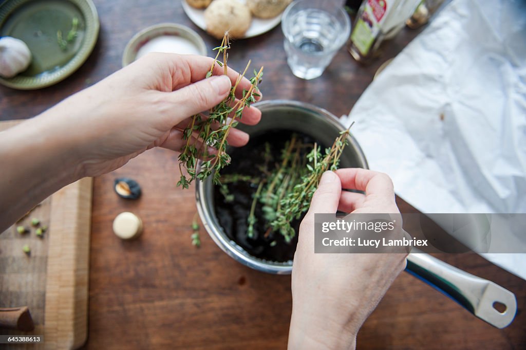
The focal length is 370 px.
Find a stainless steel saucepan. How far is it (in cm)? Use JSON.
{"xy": [356, 158], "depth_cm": 35.4}
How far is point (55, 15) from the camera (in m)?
0.52
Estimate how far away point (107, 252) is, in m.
0.43
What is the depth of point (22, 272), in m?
0.41
